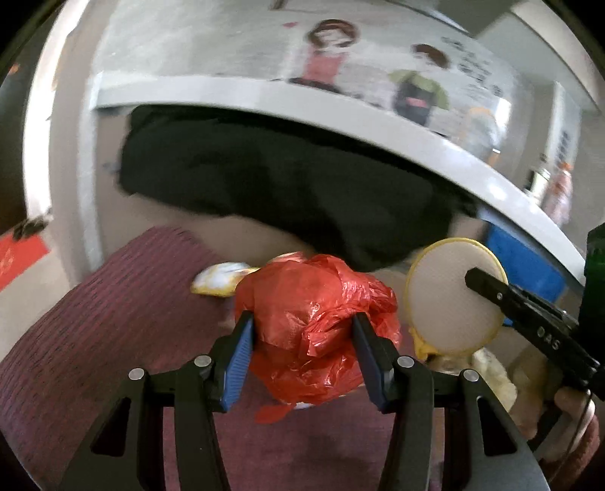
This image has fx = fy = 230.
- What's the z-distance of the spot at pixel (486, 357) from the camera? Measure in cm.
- It's 37.0 centimetres away.
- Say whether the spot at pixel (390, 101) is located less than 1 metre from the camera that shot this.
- Yes
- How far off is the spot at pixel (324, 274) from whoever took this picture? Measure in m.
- 0.119 metres or so.
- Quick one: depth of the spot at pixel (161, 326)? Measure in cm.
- 26.8 centimetres from the camera.
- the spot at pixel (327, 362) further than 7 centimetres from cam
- Yes
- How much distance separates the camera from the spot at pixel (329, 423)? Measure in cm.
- 22.5 centimetres or so.
